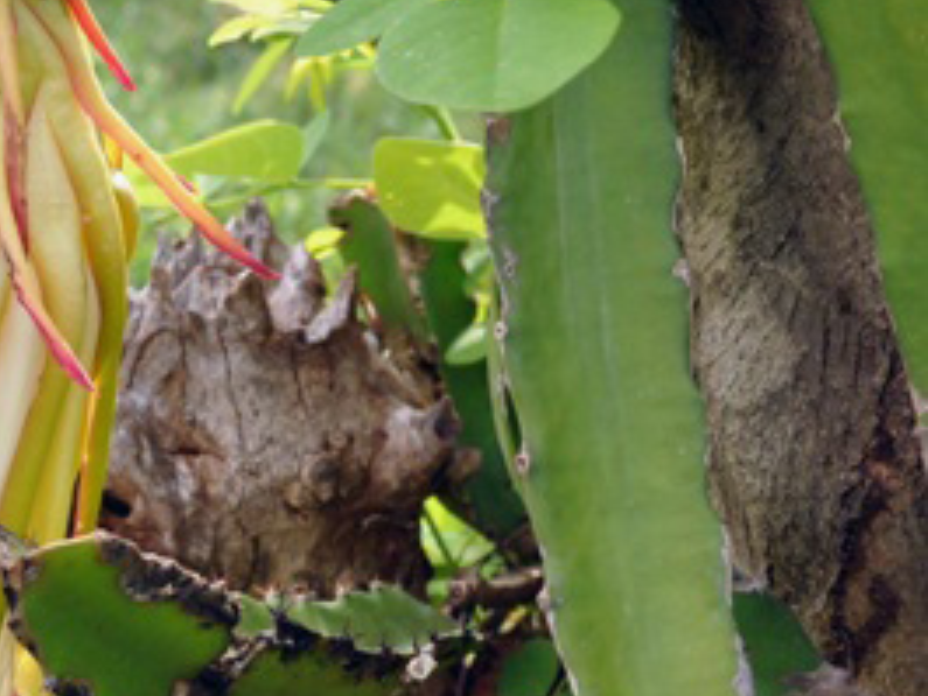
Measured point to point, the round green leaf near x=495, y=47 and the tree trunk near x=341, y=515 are twenty-three centimetres apart.
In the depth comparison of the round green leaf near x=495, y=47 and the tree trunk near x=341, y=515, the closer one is the round green leaf.
